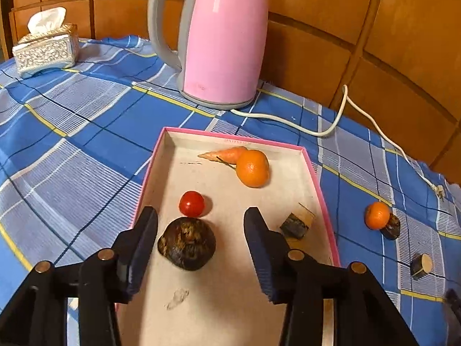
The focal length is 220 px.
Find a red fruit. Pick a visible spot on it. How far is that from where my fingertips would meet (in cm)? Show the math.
Where the fingertips would meet: pixel (199, 210), depth ~ 13.1 cm
Red fruit: pixel (192, 203), depth ~ 20.4 cm
Ahead = object depth - fingertip depth = 20.4 - 13.1 = 7.3 cm
Right of the fingertips ~ -0.6 cm
Down from the fingertips ~ 1.3 cm
Total distance = sqrt(ahead**2 + right**2 + down**2) = sqrt(7.3**2 + (-0.6)**2 + 1.3**2) = 7.4 cm
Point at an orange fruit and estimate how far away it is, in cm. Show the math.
Location: (252, 168)
Opposite edges: (252, 149), (252, 187)
Apparent size = 187 - 149 = 38 px
Real size ~ 4.2 cm
Distance from the camera = focal length * real size / apparent size = 220 * 4.2 / 38 = 24.3 cm
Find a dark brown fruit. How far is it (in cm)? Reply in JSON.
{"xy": [186, 242], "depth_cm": 17.0}
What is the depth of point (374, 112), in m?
0.398
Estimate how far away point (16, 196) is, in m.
0.193
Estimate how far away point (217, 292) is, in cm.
16.3
